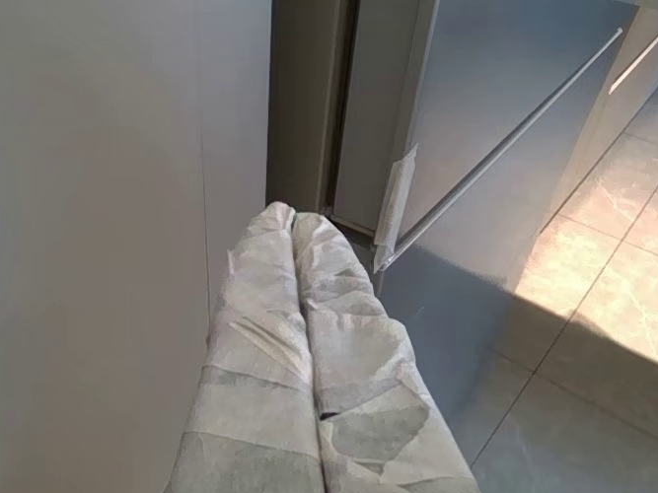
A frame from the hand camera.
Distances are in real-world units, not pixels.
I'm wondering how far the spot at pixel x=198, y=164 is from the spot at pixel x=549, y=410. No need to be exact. Best guess: 115 cm.
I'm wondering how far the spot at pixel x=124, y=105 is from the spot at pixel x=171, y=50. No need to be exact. Best guess: 4 cm.
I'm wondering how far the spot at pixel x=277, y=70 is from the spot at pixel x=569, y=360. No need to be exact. Best guess: 119 cm.
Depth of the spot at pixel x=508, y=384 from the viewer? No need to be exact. Somewhere near 138 cm.
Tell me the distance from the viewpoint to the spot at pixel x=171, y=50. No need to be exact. 31 cm or so.
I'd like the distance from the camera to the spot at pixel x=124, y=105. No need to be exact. 30 cm or so.
